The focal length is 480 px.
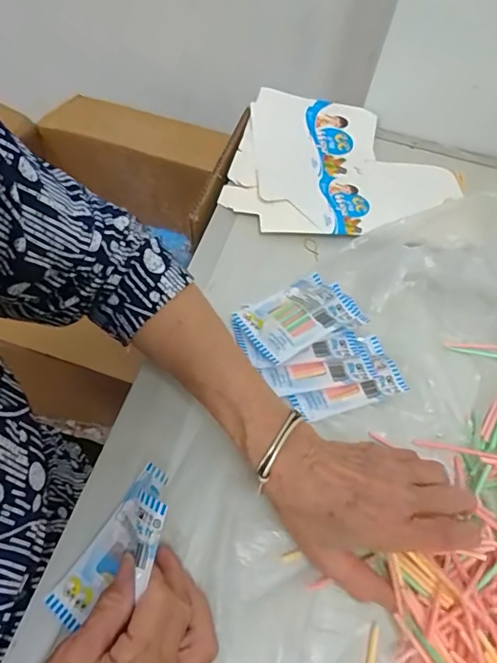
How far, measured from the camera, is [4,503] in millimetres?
259

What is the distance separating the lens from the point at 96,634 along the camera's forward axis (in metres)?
0.258

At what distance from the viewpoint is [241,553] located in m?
0.334

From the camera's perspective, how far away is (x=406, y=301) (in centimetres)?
48.3

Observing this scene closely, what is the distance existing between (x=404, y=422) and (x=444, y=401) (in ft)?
0.144

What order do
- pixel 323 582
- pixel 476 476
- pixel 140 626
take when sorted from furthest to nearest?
pixel 476 476 → pixel 323 582 → pixel 140 626

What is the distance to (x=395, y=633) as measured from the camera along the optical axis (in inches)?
12.38

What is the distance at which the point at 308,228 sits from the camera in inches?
20.73

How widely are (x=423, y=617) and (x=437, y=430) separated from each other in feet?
0.492

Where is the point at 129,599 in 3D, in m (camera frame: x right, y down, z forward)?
(-0.068, 0.153, 0.274)

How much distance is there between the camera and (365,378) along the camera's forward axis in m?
0.419

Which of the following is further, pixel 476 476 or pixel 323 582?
pixel 476 476

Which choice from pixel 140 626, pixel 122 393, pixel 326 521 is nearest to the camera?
pixel 140 626

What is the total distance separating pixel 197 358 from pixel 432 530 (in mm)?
189

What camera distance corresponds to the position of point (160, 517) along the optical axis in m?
0.276

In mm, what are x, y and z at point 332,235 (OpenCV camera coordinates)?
(92, -105, 523)

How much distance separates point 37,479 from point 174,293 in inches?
5.88

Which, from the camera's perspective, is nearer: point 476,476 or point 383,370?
point 476,476

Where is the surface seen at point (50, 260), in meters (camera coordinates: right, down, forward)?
(-0.119, -0.042, 0.287)

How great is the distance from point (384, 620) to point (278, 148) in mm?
522

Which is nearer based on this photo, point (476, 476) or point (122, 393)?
point (476, 476)

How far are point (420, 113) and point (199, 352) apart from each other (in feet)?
2.111

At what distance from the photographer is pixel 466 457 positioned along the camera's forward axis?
391 millimetres
